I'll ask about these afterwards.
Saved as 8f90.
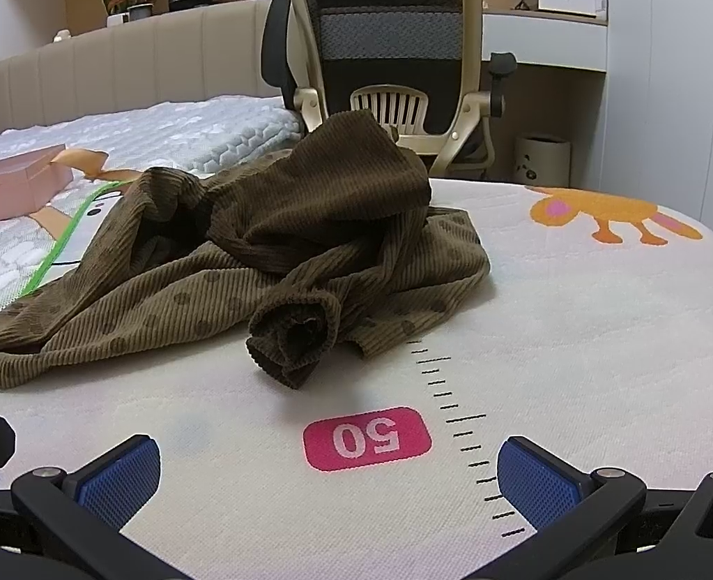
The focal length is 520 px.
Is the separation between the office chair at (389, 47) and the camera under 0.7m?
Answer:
No
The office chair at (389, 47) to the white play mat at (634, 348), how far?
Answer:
1.084m
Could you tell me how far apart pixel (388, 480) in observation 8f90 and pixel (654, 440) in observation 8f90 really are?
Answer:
0.140m
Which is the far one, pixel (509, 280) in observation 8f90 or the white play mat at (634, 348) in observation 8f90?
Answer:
Pixel (509, 280) in observation 8f90
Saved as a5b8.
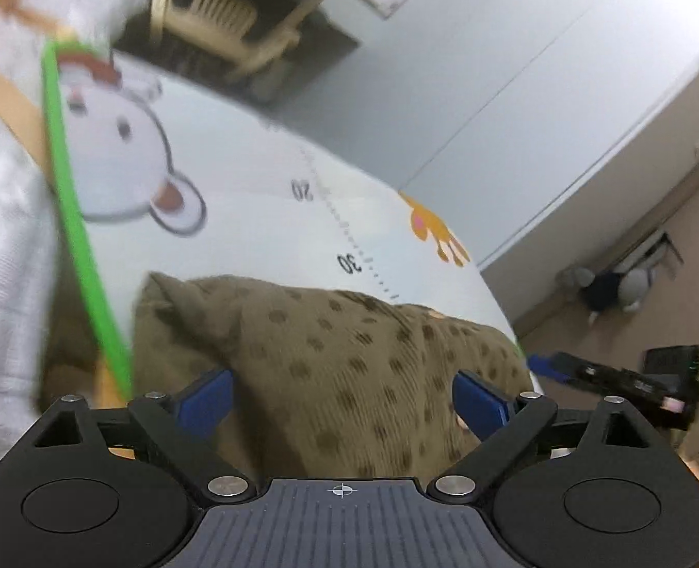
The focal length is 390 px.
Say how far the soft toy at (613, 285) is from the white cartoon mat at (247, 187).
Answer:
1.204m
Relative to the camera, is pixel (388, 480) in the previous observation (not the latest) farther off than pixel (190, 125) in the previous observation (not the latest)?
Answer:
No
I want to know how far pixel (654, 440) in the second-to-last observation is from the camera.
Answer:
0.226m
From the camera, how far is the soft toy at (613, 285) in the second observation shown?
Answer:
1.056m
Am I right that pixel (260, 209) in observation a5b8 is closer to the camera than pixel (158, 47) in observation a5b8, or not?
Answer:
Yes
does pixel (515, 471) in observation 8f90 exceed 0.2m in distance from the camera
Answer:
No
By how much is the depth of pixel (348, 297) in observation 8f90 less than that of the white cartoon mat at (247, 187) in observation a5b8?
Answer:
0.053m
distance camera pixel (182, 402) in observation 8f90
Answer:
0.265m
